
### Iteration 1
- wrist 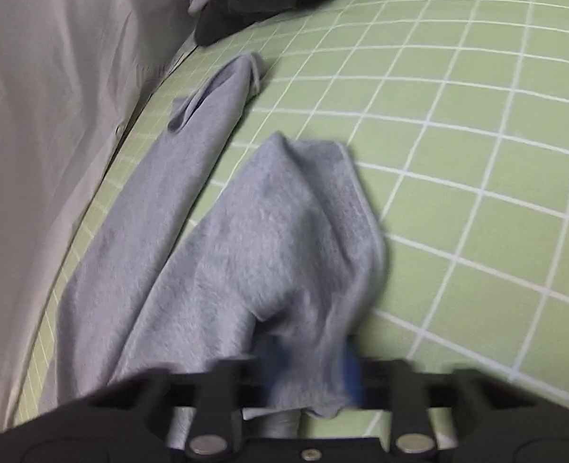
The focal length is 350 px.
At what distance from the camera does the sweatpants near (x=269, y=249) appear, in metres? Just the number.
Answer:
0.159
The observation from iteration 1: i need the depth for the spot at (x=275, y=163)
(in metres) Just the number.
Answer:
0.205
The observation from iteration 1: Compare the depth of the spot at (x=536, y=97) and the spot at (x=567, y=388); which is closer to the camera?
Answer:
spot at (x=567, y=388)

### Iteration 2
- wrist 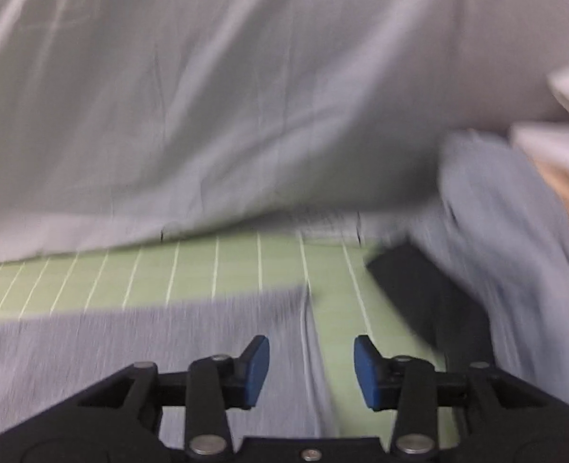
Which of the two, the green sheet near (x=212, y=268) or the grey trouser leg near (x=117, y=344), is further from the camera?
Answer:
green sheet
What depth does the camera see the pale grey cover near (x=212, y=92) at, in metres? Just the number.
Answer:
0.252

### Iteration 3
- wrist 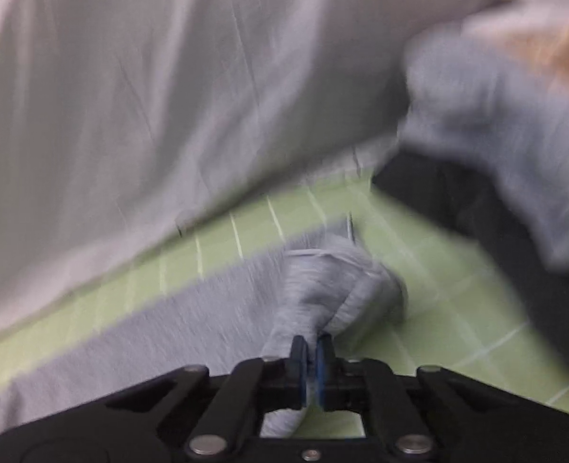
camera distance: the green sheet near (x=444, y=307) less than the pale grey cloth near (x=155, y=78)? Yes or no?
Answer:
Yes
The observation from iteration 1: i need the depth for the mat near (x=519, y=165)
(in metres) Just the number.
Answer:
0.150
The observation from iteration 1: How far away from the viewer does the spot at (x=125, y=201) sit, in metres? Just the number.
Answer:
0.384
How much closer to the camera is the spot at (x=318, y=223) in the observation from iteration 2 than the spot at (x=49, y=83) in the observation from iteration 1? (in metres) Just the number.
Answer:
0.080
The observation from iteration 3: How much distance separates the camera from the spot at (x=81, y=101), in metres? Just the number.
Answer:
0.272
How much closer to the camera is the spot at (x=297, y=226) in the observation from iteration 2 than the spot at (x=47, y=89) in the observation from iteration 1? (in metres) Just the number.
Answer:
0.081
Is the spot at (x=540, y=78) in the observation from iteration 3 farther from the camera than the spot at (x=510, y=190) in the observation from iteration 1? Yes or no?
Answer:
No
